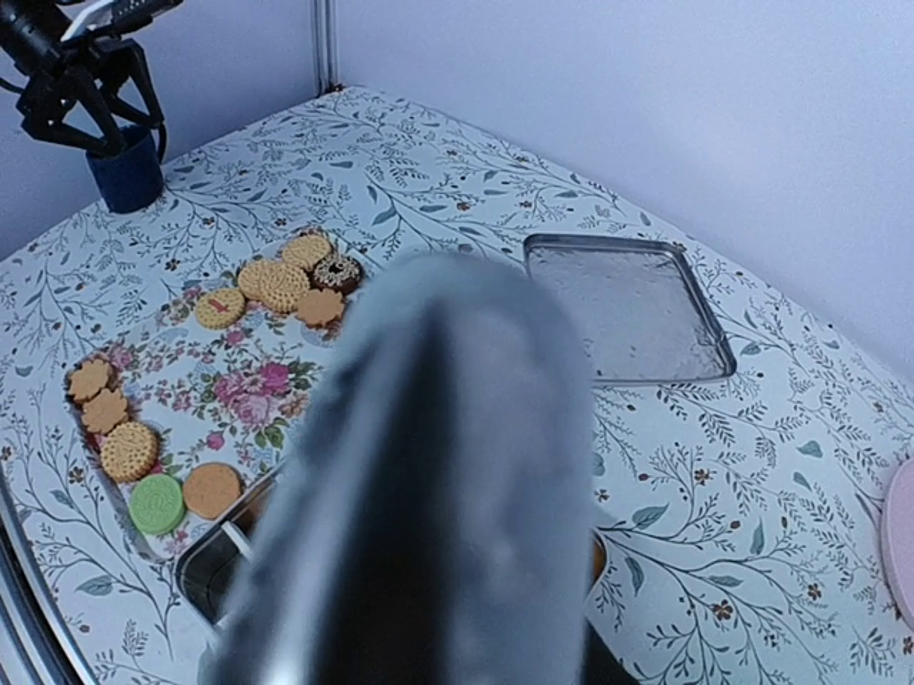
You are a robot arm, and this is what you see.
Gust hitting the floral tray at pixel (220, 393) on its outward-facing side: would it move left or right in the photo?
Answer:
Right
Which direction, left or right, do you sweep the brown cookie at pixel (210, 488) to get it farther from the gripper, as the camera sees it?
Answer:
Left
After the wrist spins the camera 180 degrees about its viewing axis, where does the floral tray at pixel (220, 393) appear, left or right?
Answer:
Right
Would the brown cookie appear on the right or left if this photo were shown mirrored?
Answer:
Right
